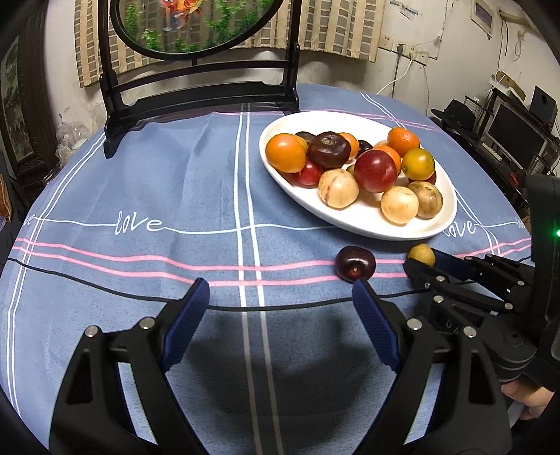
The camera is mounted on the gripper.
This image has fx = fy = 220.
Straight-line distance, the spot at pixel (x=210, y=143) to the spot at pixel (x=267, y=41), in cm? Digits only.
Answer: 79.5
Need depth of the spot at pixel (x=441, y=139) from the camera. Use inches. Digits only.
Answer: 13.8
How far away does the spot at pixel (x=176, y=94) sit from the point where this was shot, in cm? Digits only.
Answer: 30.8
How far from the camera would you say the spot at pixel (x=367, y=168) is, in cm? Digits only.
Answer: 17.5
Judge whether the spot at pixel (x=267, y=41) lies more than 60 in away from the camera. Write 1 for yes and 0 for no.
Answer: 0
